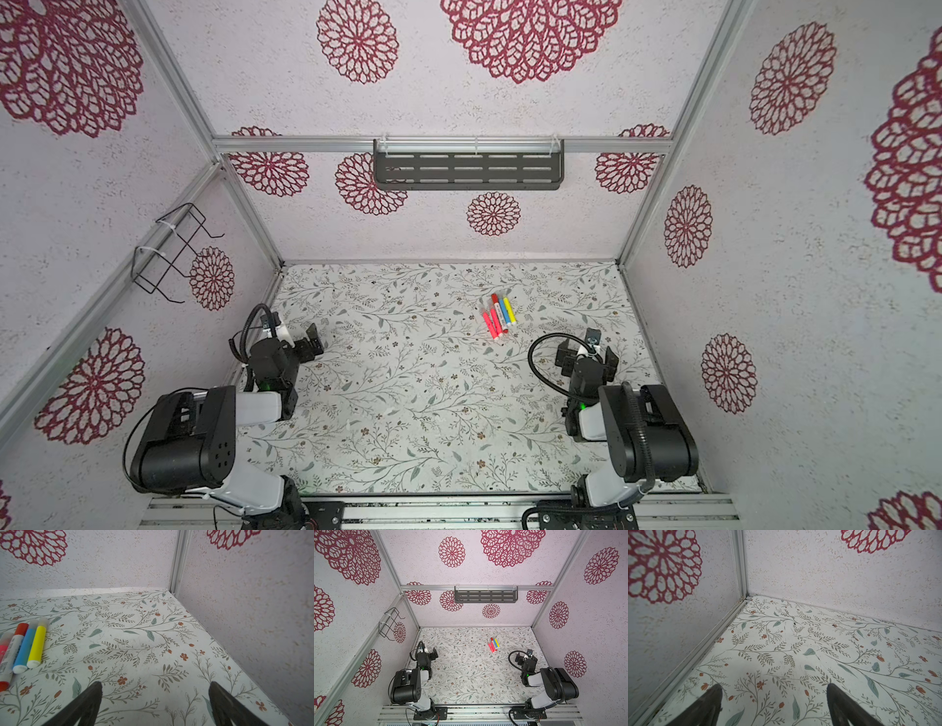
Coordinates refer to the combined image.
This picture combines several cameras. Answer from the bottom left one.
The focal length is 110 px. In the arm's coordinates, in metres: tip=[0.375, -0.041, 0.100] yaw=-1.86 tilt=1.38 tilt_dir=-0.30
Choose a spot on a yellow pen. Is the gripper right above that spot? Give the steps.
Yellow pen: at (36, 645)
Where the gripper would land: (151, 720)
Gap right in the picture ≈ -0.219 m
Gap up in the picture ≈ 0.100 m
Picture right, in the arm's axes = (cos(yaw), sin(yaw)) = (cos(-1.86), sin(-1.86)) = (-0.285, -0.958)
Picture up, in the arm's axes = (-sin(yaw), cos(yaw)) = (0.958, -0.285)
Move = gap right × picture right + gap up × picture up = -0.219 × (-0.285, -0.958) + 0.100 × (0.958, -0.285) = (0.158, 0.181) m
Goal = tip + move = (0.375, -0.041) + (0.158, 0.181) = (0.533, 0.140) m
Distance to move = √(0.158² + 0.181²) = 0.240 m
Lined up (within 0.02 m)? 0.240 ≥ 0.02, so no
